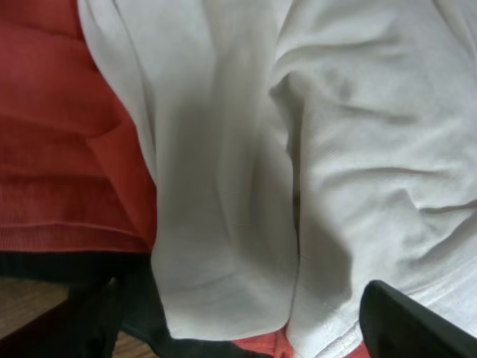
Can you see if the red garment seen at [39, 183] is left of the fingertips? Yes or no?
yes
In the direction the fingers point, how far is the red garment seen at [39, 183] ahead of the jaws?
approximately 16 mm
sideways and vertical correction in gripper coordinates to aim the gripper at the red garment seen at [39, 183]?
61 mm left and 29 mm up
